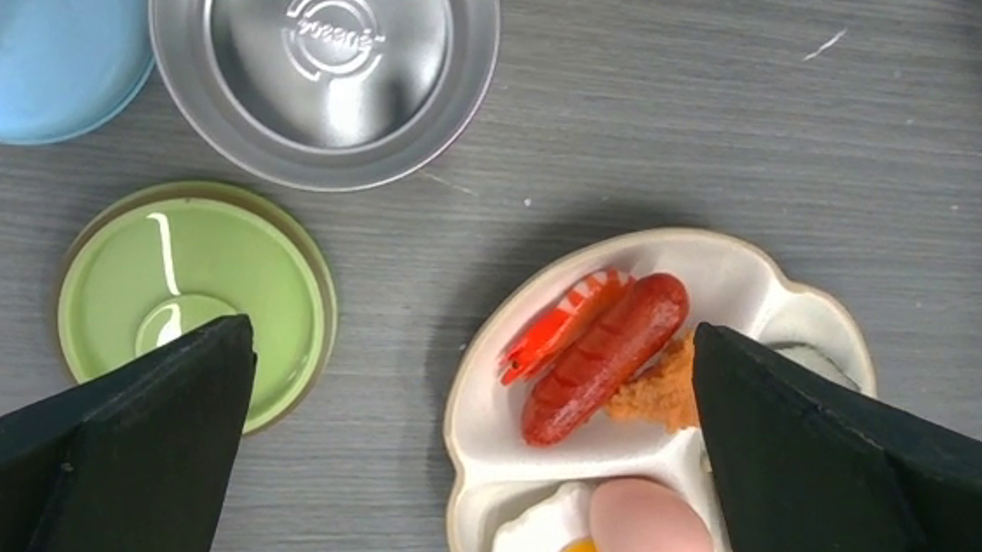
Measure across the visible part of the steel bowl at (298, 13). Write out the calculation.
True size: about 11.5 cm
Edges: (150, 13), (500, 13)
Size in pixels = 500 - 150 = 350 px
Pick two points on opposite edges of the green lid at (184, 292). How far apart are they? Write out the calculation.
True size: about 10.6 cm
Edges: (71, 258), (331, 337)
Size in pixels = sqrt((331 - 71)^2 + (337 - 258)^2) = 272 px
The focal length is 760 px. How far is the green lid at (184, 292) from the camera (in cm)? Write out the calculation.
Depth = focal length * true size / size in pixels = 760 * 10.6 / 272 = 29.6 cm
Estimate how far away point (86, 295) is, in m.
0.303
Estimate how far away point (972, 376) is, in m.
0.407
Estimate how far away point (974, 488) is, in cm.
6.5
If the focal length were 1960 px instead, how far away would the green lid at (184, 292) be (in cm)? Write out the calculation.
Depth = focal length * true size / size in pixels = 1960 * 10.6 / 272 = 76.4 cm
